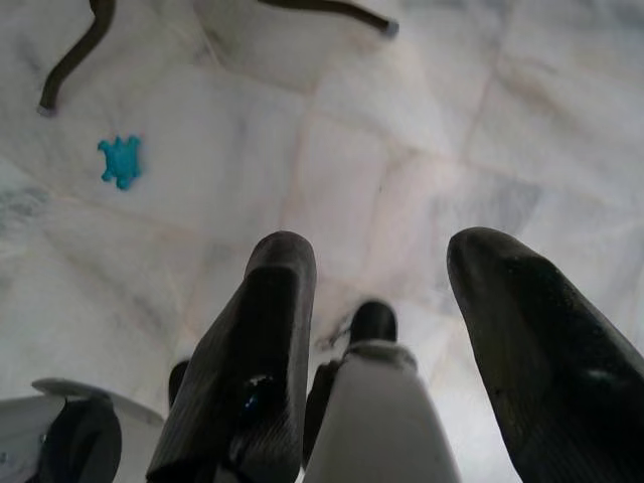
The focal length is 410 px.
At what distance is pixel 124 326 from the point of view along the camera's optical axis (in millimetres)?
660

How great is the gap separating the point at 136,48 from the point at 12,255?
41.8cm

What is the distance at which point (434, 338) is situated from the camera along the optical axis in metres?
0.634

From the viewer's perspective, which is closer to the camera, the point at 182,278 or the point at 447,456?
the point at 447,456

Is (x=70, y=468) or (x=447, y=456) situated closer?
(x=447, y=456)

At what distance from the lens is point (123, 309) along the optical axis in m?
0.662

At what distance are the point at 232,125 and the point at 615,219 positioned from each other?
2.101 ft

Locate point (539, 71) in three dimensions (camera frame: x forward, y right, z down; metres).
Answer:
(0.681, 0.363, -0.279)

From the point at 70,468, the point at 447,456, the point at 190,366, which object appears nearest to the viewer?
the point at 190,366

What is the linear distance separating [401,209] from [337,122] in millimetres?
182

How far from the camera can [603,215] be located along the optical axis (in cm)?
64.8

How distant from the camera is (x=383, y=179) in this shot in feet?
2.186

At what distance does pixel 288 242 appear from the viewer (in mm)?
96

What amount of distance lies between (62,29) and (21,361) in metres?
0.604

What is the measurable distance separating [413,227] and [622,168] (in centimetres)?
35.2

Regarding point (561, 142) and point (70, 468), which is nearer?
point (70, 468)

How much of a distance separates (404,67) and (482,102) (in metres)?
0.143

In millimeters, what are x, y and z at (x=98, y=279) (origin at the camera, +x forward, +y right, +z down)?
(670, -373, 68)

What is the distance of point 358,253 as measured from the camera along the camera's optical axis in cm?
65.4

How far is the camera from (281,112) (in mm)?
688

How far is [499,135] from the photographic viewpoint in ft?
2.196

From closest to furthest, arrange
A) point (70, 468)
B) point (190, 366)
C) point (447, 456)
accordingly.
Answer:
point (190, 366) < point (447, 456) < point (70, 468)

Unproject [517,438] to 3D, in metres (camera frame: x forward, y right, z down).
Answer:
(0.069, 0.033, 0.034)
